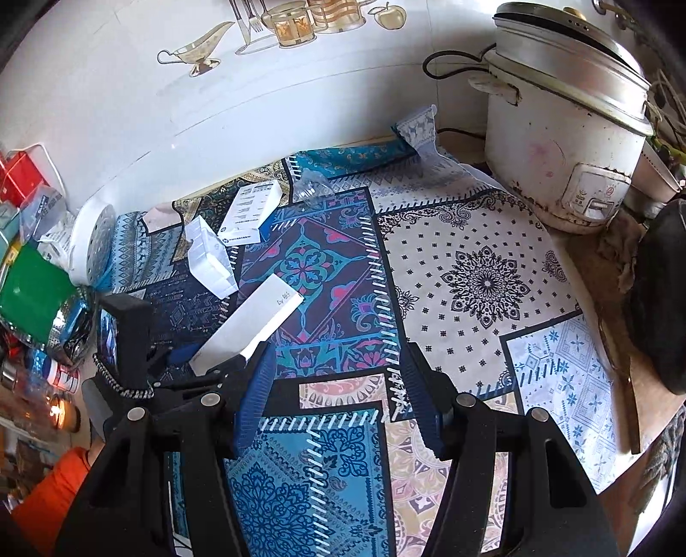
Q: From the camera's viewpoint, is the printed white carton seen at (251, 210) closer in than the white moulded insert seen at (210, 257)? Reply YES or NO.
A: NO
